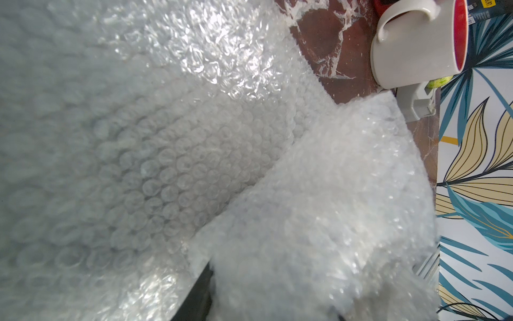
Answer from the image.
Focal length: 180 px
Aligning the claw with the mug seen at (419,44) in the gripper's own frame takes 19 cm to the right and 11 cm up.
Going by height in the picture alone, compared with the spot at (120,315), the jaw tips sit higher.
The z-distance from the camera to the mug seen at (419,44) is 21 cm.
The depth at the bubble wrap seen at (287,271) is 7 cm.
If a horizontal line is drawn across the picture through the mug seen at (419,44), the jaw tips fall below it.
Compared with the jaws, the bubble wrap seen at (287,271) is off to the right.
